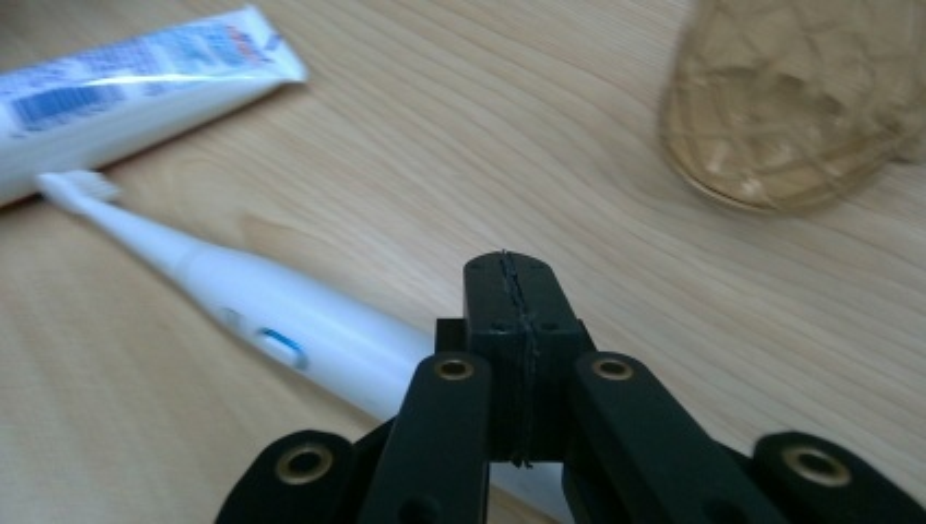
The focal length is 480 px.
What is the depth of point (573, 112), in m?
0.180
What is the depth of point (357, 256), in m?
0.157
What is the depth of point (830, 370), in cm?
12.8
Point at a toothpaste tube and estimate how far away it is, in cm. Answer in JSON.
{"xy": [95, 103], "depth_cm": 16.6}
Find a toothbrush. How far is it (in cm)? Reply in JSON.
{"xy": [354, 350], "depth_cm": 10.3}
